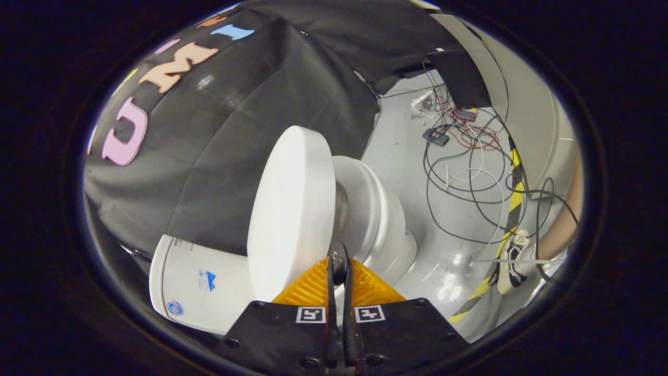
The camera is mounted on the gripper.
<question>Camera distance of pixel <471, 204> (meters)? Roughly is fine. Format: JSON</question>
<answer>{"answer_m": 0.39}</answer>
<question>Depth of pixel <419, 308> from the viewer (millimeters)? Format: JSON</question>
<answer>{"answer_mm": 61}</answer>
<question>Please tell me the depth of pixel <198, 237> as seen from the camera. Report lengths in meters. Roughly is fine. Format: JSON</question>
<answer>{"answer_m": 0.50}</answer>
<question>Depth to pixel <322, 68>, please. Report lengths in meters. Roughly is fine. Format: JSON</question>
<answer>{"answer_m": 0.67}</answer>
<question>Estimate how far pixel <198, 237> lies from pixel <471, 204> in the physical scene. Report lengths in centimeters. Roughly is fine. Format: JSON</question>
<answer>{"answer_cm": 98}</answer>
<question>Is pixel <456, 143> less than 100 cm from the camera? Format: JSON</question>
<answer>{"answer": true}</answer>
